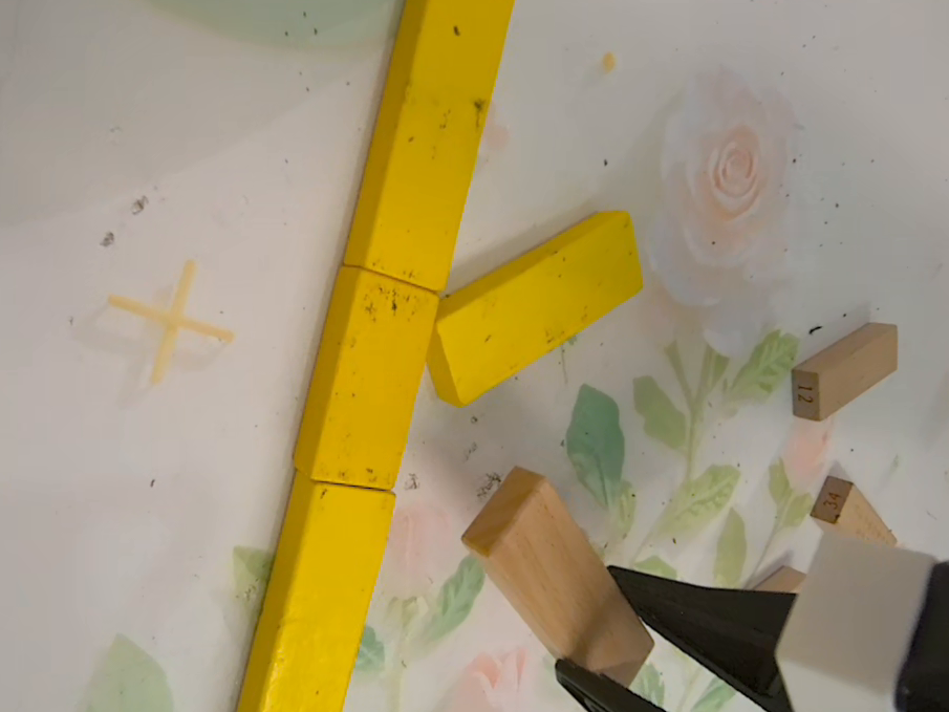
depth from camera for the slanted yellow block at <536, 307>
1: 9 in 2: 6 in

1

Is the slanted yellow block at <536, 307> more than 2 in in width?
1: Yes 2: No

2

